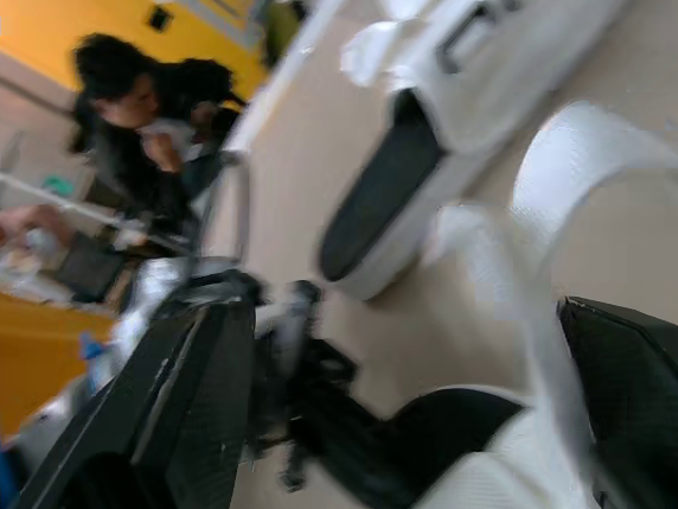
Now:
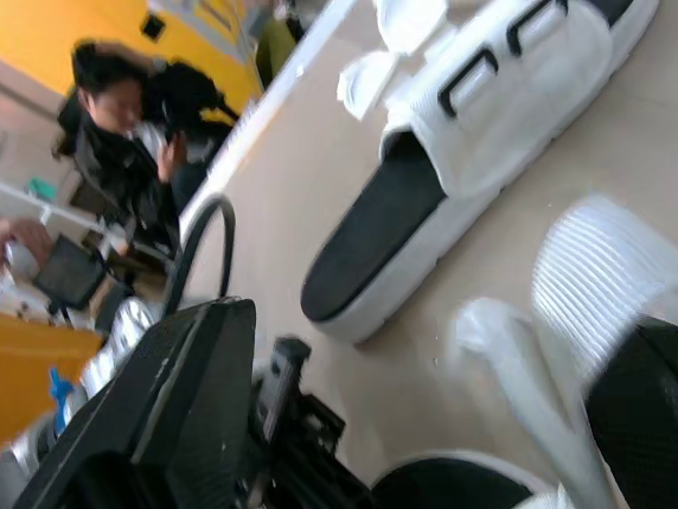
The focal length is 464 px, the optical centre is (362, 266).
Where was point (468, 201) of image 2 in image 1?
[471, 157]
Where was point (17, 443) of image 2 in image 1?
[53, 403]
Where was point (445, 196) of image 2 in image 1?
[447, 153]
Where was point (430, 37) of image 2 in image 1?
[430, 2]
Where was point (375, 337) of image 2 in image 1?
[386, 293]
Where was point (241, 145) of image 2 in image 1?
[250, 128]
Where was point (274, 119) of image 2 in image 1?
[282, 99]
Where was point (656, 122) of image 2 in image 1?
[650, 67]
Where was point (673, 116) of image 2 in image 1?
[668, 60]
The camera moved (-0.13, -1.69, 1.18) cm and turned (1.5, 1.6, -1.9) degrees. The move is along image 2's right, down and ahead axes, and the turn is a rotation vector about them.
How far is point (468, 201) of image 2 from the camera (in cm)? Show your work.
Match in image 1: (471, 157)
Lens distortion: small
Without the rotation = (471, 157) rotated by (-1.5, -1.6, 1.9) degrees = (460, 174)
Disparity in y = 174 - 201 = -27 px
Pixels from centre = 174 - 266 = -92 px
Depth = (focal length * move down - pixels from centre * move ahead) / disparity = (464 * (-1.69) - (-92) * 1.18) / (-27) = (-784.16 - (-108.56)) / (-27) = -675.6 / (-27) = 25.0 cm
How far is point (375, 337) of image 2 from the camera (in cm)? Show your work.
Match in image 1: (386, 293)
Lens distortion: small
Without the rotation = (386, 293) rotated by (-1.5, -1.6, 1.9) degrees = (372, 306)
Disparity in y = 306 - 337 = -31 px
Pixels from centre = 306 - 266 = 40 px
Depth = (focal length * move down - pixels from centre * move ahead) / disparity = (464 * (-1.69) - 40 * 1.18) / (-31) = (-784.16 - 47.2) / (-31) = -831.36 / (-31) = 26.8 cm
